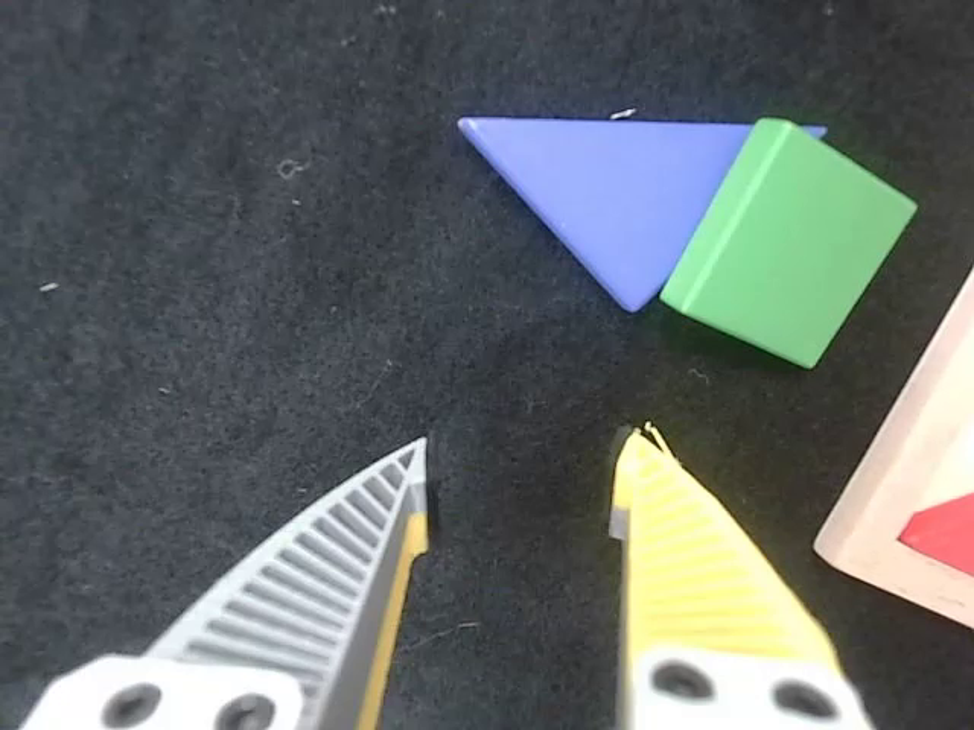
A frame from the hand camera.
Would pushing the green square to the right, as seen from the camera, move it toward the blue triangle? no
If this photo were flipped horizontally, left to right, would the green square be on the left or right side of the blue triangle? left
